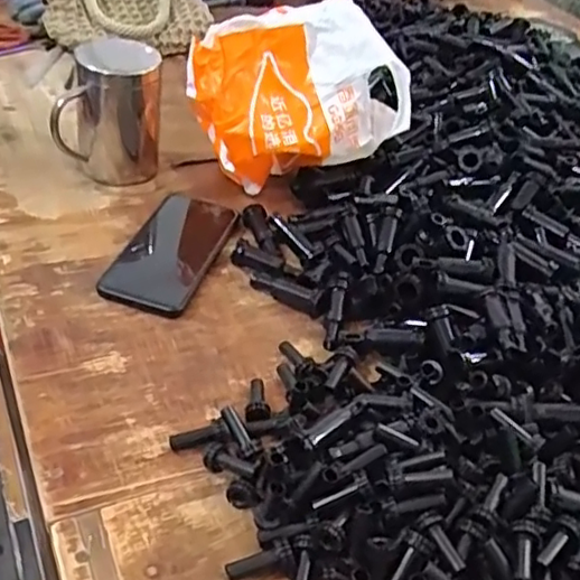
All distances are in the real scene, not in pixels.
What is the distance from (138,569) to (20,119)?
54.2cm

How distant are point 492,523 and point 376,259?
26.0cm

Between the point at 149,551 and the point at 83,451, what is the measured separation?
3.23 inches

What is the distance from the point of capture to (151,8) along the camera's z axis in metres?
0.965

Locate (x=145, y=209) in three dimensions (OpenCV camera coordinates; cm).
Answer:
(-13.8, -7.6, 65.2)

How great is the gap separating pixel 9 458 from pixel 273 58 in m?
0.940

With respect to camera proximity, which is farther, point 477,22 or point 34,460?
point 477,22

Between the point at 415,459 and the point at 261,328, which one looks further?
the point at 261,328

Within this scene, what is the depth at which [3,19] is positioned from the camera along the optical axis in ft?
3.000

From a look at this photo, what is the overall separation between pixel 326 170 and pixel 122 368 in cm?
30.9

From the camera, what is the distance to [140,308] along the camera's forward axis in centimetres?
54.9

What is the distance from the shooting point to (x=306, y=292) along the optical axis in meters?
0.566

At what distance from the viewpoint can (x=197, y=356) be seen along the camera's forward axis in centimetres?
52.4

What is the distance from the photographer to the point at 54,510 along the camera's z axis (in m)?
0.412

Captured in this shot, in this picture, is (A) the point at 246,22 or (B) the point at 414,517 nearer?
(B) the point at 414,517

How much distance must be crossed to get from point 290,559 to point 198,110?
17.14 inches

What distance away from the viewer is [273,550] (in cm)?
40.3

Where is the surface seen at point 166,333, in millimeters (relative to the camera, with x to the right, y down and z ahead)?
(-97, 34, 536)

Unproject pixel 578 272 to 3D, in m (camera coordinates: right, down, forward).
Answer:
(0.245, -0.015, 0.582)

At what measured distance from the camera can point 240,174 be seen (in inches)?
26.55

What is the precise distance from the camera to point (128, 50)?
632 mm

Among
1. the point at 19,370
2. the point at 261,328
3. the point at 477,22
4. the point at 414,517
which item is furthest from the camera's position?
the point at 477,22

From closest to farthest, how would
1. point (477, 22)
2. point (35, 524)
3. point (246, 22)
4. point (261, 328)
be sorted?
point (261, 328), point (246, 22), point (477, 22), point (35, 524)
